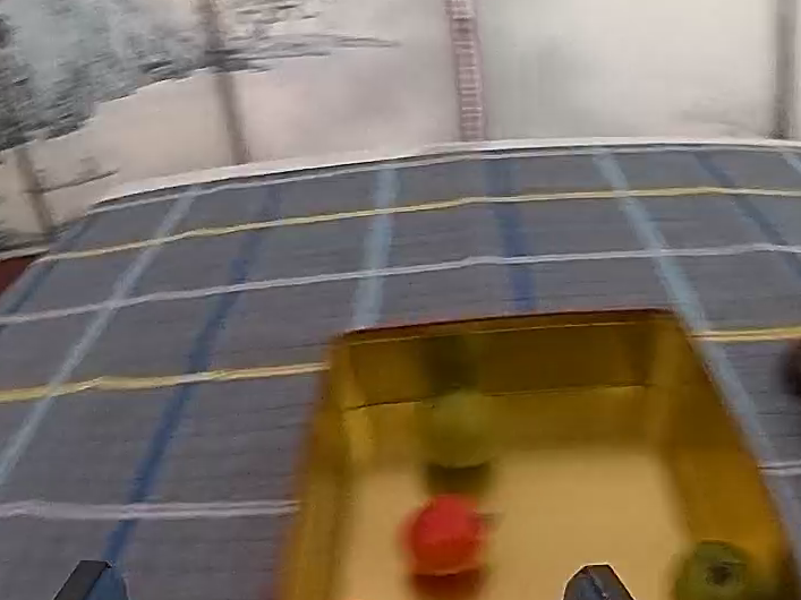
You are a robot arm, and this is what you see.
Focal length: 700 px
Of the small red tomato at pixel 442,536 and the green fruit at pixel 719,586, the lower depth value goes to the green fruit.
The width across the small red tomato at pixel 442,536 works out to 3 centimeters.
